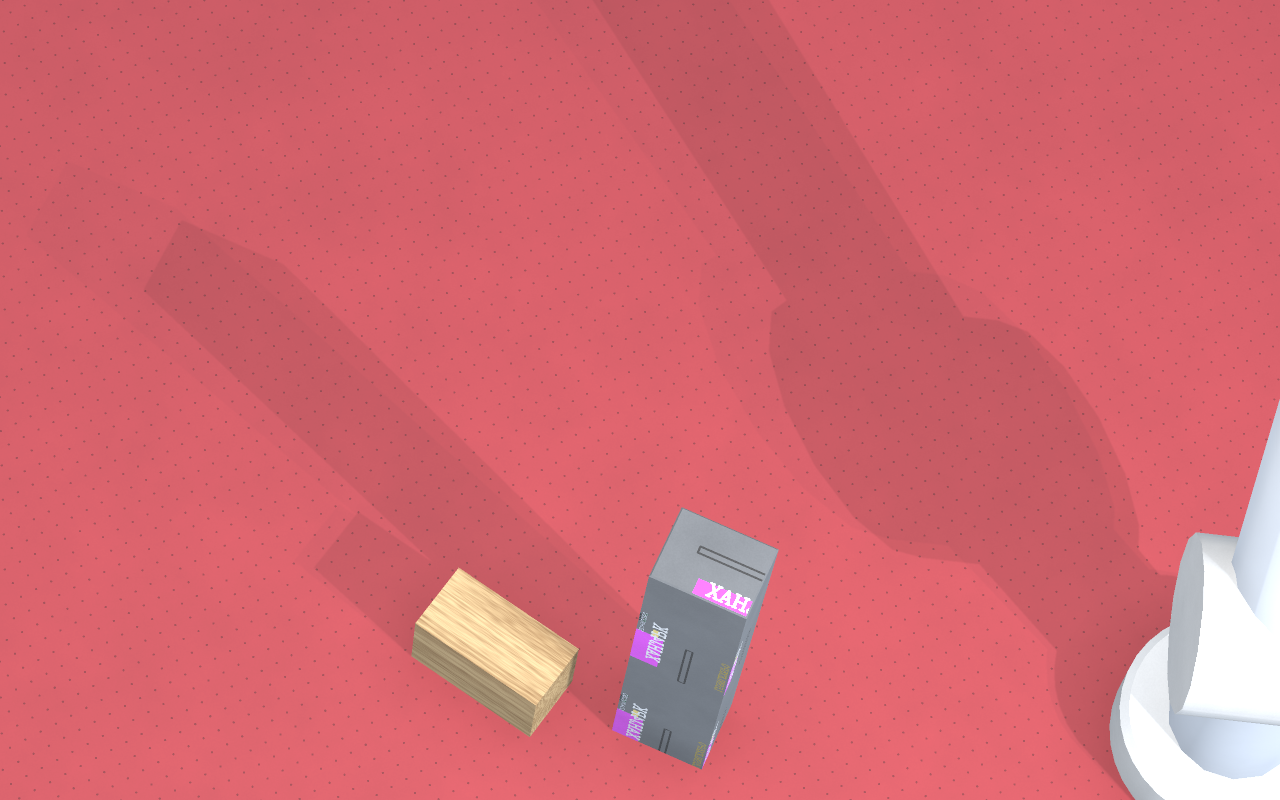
Operator: If I drew a straight line from the point at [1186, 782] to the point at [536, 718], how long would it be? Use feet. No need to be exact. Say it as you would aloud.
Robot: one foot
Operator: distance from camera to the point at [536, 718]? Use feet. No need to be exact. Say it as you would aloud.
Robot: seven feet
Operator: Depth estimate for the block located at [494, 652], please. Use feet. No need to be exact. Say it as you would aloud.
Robot: seven feet
Operator: What depth does the camera see the box located at [693, 637] at? Use feet. No need to be exact. Say it as you would aloud.
Robot: seven feet
Operator: What's the distance from my viewpoint to the point at [376, 45]? Use feet. No need to be exact. Say it as you would aloud.
Robot: eight feet
